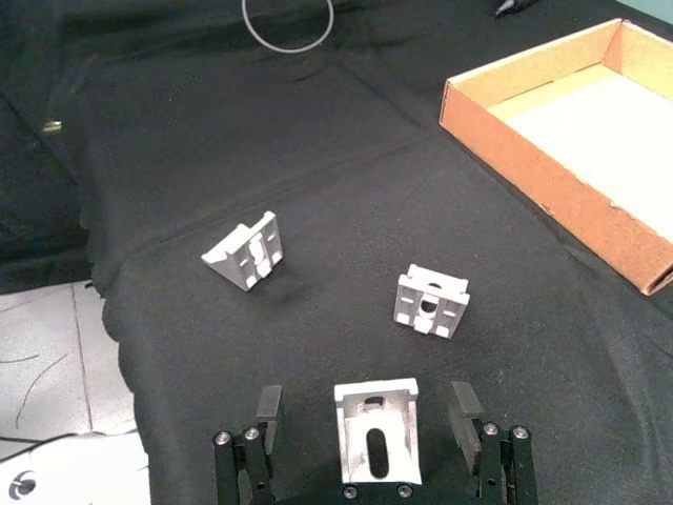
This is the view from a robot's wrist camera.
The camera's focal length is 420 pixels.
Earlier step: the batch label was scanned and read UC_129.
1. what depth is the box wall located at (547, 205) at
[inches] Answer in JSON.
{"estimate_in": 11.1}
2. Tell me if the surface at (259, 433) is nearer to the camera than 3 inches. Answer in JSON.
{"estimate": false}
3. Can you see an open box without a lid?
Yes, on the right.
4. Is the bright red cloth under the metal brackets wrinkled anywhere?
The cloth is black, not red, and it has some wrinkles.
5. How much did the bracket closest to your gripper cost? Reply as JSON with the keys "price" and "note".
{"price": null, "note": "can't tell the price from the photo"}
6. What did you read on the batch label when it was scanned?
UC_129
